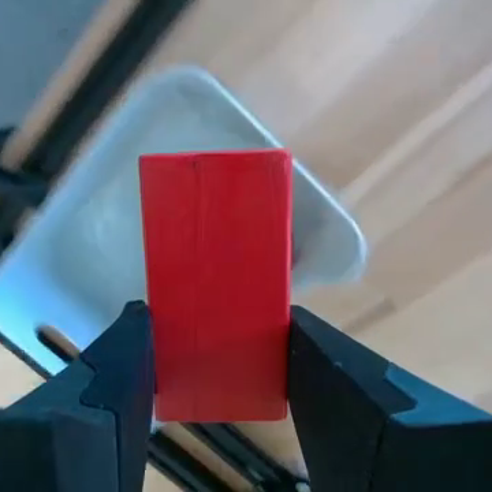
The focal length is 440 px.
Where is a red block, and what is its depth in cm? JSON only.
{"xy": [215, 193], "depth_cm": 8.7}
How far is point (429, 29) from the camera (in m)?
0.240
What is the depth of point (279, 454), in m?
0.371
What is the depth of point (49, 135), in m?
0.287
